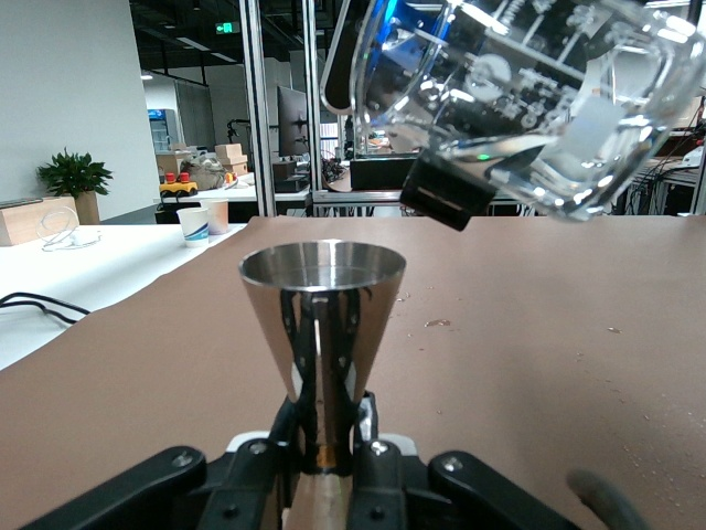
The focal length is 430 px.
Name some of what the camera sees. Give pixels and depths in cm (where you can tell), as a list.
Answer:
- clear round glass cup (530, 94)
- shiny steel cone-shaped cup (321, 315): 10.7 cm

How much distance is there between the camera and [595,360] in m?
0.437

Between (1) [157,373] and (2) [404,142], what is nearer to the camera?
(2) [404,142]

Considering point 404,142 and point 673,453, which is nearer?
point 404,142

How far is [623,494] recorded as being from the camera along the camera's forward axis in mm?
278

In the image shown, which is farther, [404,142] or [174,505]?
[404,142]

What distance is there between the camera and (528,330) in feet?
1.670

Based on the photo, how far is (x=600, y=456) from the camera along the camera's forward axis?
0.309 metres

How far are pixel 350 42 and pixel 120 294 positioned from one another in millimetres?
627

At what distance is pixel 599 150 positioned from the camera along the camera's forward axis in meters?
0.154

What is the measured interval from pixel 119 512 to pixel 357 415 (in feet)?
0.236

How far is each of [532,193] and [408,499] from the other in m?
0.120

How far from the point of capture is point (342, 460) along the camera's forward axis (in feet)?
0.435

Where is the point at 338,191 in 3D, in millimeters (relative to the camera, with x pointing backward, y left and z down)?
(-1794, 77, -327)

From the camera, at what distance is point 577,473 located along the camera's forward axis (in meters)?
0.295

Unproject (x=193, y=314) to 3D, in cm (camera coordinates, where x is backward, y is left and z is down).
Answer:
(-59.1, 22.6, 6.2)

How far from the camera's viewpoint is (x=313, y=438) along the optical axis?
12.9 cm

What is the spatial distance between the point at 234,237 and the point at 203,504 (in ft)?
3.159
